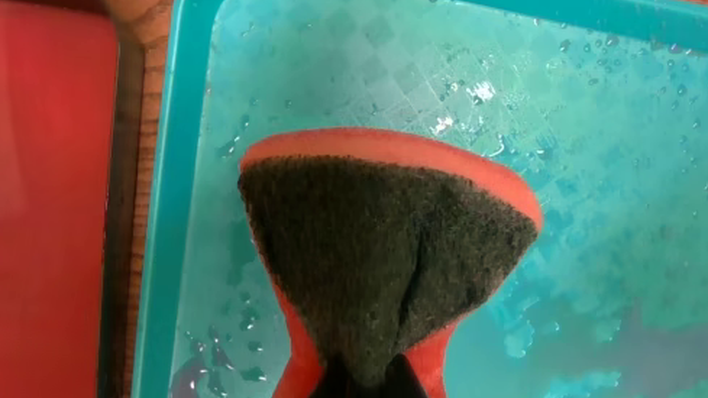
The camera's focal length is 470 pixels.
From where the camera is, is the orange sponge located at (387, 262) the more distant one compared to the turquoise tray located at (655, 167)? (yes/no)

no

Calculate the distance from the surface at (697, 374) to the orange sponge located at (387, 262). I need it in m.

0.264 m

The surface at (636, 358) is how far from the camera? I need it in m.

0.247 m

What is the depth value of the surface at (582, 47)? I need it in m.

0.224 m

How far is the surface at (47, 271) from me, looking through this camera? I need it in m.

0.229 m

